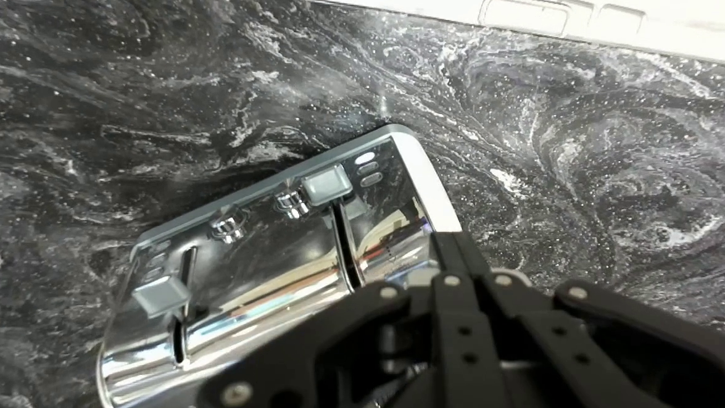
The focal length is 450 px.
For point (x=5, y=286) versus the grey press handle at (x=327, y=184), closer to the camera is the grey press handle at (x=327, y=184).
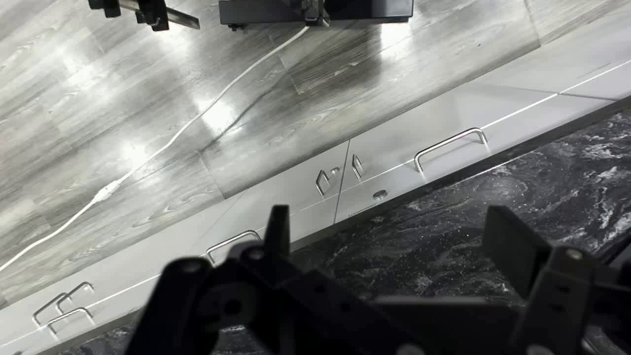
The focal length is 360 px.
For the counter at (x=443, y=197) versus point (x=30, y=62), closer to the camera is the counter at (x=443, y=197).
